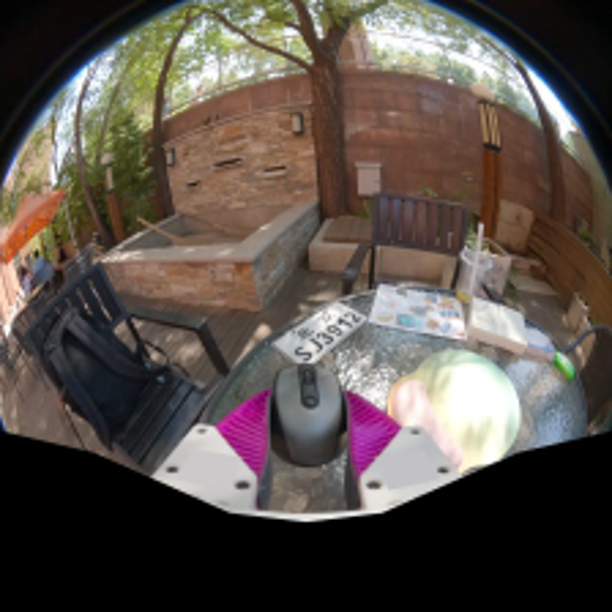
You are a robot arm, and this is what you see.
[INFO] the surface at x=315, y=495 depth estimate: 0.2 m
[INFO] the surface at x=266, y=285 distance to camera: 1.8 m
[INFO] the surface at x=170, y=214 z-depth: 3.6 m
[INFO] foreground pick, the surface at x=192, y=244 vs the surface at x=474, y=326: the surface at x=474, y=326
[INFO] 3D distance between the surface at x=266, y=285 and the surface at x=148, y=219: 3.2 m
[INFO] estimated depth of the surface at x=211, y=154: 2.9 m
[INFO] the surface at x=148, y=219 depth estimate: 3.3 m
